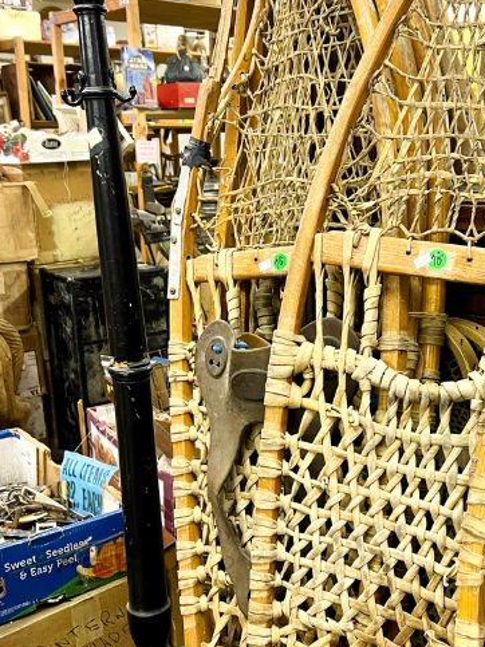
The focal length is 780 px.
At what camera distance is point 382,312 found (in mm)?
1014

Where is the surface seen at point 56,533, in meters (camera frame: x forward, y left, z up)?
(1.80, 0.43, -0.49)

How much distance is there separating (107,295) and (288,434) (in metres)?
0.56

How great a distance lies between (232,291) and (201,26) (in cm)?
368

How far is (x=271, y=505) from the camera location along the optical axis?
1040mm

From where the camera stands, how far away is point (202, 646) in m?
1.15

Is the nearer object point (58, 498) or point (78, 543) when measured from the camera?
point (78, 543)

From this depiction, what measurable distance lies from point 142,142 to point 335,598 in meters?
2.75

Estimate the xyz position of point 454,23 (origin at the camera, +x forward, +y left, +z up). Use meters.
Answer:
(1.02, -0.28, 0.39)

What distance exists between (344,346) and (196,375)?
0.30 metres

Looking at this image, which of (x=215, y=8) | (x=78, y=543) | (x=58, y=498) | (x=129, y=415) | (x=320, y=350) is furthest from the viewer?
(x=215, y=8)

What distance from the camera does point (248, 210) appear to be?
125 cm

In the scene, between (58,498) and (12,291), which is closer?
(58,498)

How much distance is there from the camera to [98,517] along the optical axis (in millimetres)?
1871

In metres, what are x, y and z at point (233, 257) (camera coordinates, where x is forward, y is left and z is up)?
(1.16, 0.01, 0.10)

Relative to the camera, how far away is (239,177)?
1292 millimetres

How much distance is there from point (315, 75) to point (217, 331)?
40cm

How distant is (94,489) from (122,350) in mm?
840

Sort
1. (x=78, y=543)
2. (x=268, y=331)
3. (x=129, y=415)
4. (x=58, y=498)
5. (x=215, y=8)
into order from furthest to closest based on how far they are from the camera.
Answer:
(x=215, y=8) → (x=58, y=498) → (x=78, y=543) → (x=129, y=415) → (x=268, y=331)

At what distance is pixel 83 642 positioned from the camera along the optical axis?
1831 millimetres

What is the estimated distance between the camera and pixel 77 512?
215 cm

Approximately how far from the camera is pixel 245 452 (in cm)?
113
